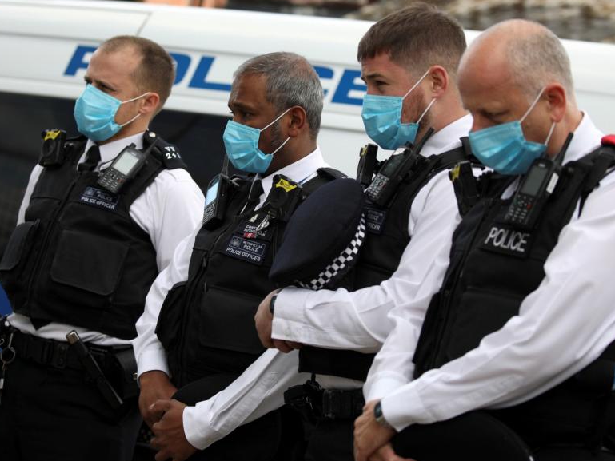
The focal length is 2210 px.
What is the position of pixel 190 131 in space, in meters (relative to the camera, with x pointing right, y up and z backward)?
(-0.52, 0.44, -9.76)

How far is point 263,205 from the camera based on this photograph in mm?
6586

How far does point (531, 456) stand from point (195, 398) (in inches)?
77.6

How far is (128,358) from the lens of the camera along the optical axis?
25.5 feet

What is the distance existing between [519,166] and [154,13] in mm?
5360

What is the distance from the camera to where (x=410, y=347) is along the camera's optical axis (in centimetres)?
518

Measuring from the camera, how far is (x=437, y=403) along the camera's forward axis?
15.4 feet

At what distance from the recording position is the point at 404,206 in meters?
5.82

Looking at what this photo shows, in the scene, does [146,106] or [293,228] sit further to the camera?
[146,106]

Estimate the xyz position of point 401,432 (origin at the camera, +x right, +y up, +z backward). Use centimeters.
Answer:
(21, -44, -481)

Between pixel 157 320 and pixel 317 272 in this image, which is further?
pixel 157 320

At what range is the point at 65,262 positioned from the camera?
7708 mm

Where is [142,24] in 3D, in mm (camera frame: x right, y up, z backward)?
(-756, 947, -10116)

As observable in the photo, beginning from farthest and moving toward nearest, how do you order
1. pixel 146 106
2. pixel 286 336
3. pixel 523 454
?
pixel 146 106 → pixel 286 336 → pixel 523 454

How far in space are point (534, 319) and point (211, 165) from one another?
17.0ft

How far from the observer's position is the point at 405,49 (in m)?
6.23

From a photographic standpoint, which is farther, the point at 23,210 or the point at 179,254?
the point at 23,210

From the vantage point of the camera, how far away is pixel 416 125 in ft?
20.3

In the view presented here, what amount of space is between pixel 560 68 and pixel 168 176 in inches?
120

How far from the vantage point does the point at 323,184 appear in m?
6.59

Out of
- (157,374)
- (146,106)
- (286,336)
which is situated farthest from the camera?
(146,106)

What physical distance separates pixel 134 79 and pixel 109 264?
864 millimetres

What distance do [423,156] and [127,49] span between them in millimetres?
2614
